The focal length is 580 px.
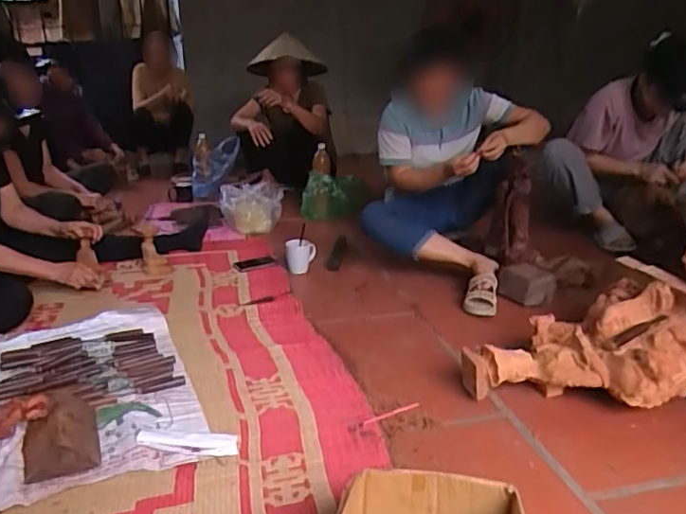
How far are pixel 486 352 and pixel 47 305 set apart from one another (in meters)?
1.198

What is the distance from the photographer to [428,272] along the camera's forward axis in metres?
1.818

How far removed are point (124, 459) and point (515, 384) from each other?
809 mm

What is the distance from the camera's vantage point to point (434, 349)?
143.1 cm

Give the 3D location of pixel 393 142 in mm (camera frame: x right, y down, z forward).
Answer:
(160, -366, 1855)

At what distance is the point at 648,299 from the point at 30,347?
4.664 ft

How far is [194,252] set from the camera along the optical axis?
2034mm

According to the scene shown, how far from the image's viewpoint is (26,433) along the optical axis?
3.502 ft

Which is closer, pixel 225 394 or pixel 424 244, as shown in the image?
pixel 225 394

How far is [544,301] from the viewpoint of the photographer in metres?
1.632

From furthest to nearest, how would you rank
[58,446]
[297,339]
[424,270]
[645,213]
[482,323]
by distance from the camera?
[645,213] > [424,270] > [482,323] > [297,339] > [58,446]

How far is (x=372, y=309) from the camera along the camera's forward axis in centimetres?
165.9

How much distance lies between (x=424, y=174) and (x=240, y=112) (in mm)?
944

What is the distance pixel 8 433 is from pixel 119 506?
0.293m

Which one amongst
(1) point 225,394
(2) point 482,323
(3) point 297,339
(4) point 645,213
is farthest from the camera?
(4) point 645,213

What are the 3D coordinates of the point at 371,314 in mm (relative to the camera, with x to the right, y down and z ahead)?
(80, 164, 1644)

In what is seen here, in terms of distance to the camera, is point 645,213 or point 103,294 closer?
point 103,294

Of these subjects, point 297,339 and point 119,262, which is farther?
point 119,262

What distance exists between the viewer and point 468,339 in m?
1.635

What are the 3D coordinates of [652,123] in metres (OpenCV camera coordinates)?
(1.001, -0.434, 1.953)

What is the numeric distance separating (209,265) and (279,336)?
0.631 m

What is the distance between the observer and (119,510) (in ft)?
3.086

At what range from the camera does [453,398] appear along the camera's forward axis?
1287 millimetres
